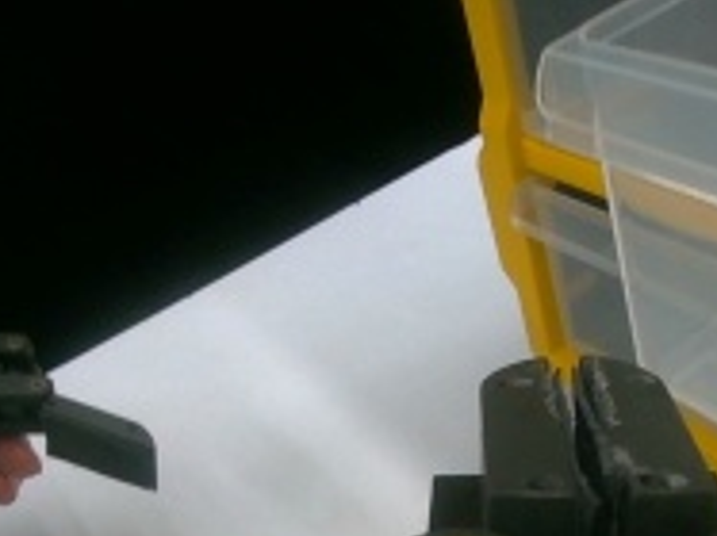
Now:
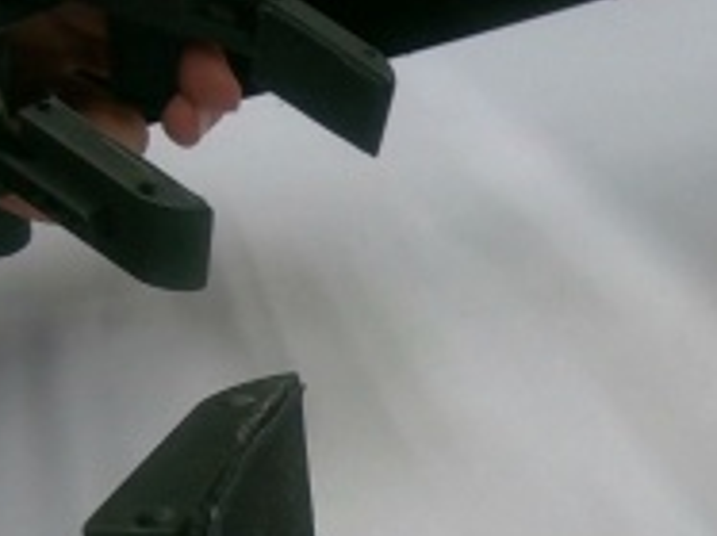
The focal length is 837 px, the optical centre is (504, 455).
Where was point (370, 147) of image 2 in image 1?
[149, 484]
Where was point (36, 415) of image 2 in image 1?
out of view
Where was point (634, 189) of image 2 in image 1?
[387, 403]
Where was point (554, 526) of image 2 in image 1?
out of view
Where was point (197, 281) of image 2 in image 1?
out of view
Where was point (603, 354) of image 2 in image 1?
out of view
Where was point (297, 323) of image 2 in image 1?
out of view
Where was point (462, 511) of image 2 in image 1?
out of view
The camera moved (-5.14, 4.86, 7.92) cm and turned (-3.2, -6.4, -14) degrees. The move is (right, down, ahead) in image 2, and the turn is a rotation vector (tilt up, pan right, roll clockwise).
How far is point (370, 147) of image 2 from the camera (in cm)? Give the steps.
Match in image 1: (149, 484)
Lens distortion: small
With the camera's turn undone = (149, 484) rotated by (3.2, 6.4, 14) degrees = (262, 365)
Shift in y = 365 - 147 = 218 px
Pixels from centre = 365 - 455 = -90 px
Depth = (focal length * move down - pixels from centre * move ahead) / shift = (837 * 4.86 - (-90) * 7.92) / 218 = (4067.82 - (-712.8)) / 218 = 4780.62 / 218 = 21.9 cm
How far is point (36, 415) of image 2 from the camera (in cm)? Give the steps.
Match in image 1: out of view, so can't triangulate
Depth by eye ~ 26.9 cm
